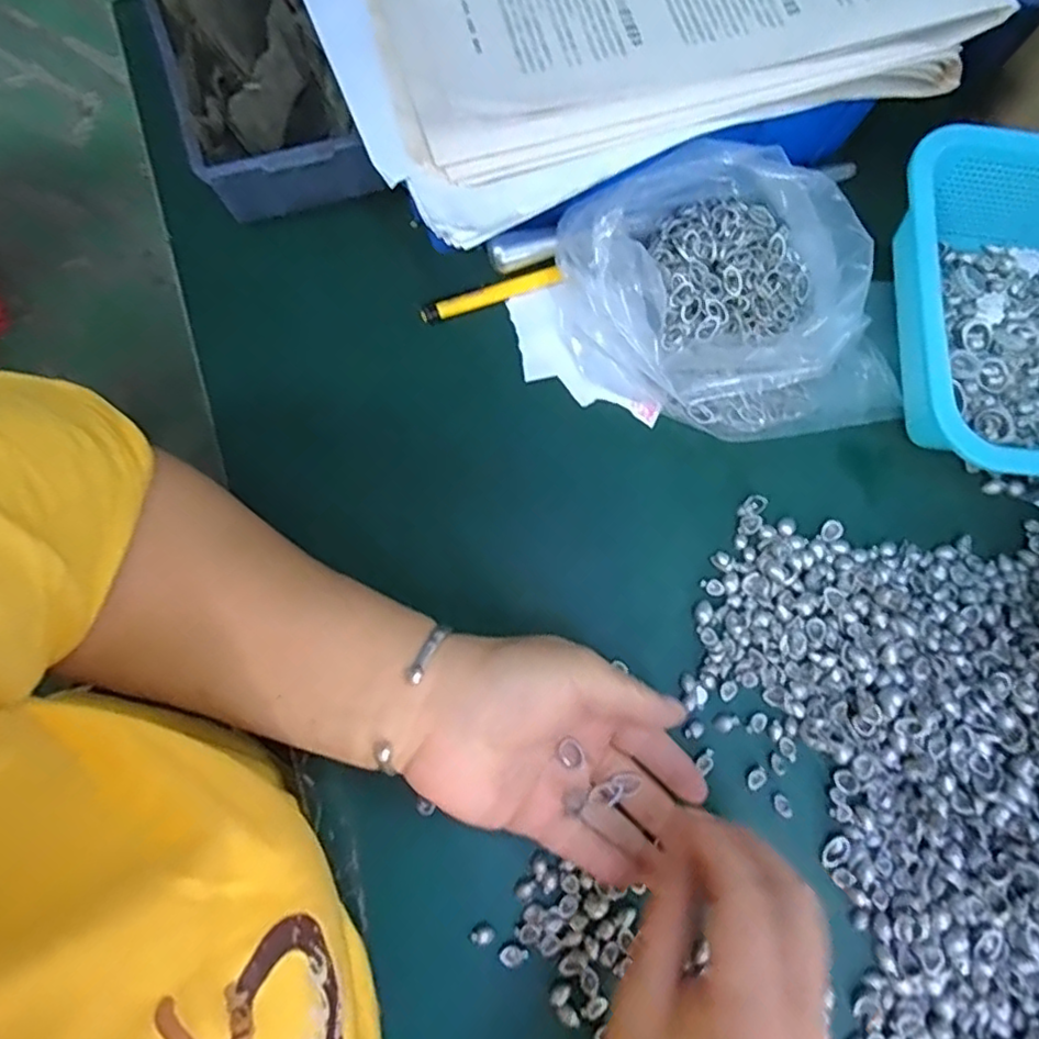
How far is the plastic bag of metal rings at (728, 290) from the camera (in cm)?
36.0
